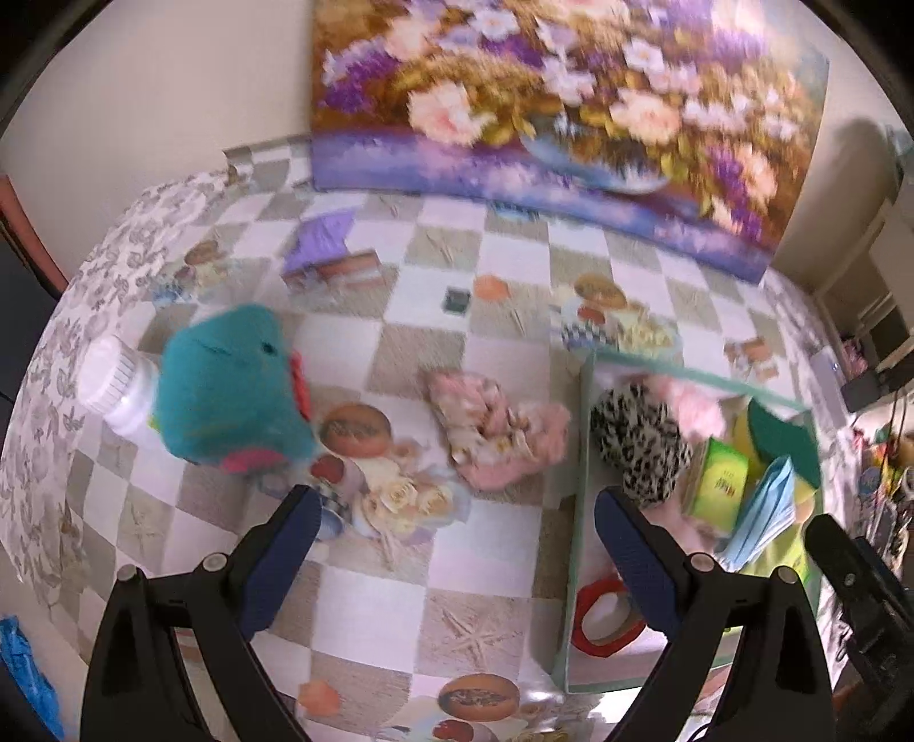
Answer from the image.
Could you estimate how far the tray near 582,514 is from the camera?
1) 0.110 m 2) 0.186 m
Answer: 2
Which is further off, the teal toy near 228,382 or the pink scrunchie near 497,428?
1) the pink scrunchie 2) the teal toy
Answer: 1
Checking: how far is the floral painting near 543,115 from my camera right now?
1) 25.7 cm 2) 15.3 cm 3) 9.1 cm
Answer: 1
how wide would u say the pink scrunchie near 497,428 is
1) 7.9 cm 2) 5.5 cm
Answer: 1
